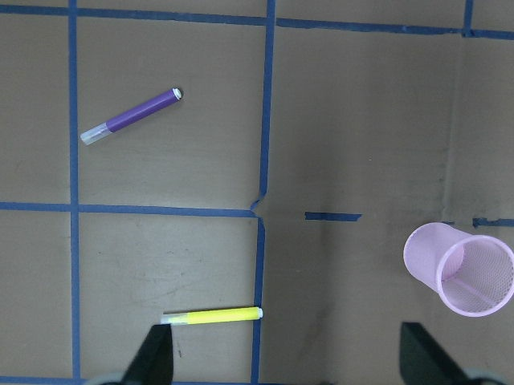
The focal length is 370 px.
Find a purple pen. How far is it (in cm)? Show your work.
Position in the image: (170, 96)
Endpoints: (82, 140), (180, 91)
Apparent size = sqrt((180 - 82)**2 + (140 - 91)**2) = 110 px
Physical size ~ 13.7 cm
Distance from the camera = focal length * physical size / apparent size = 370 * 13.7 / 110 = 46.1 cm
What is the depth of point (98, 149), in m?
0.47
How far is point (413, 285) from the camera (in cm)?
49.6
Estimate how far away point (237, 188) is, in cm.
47.6
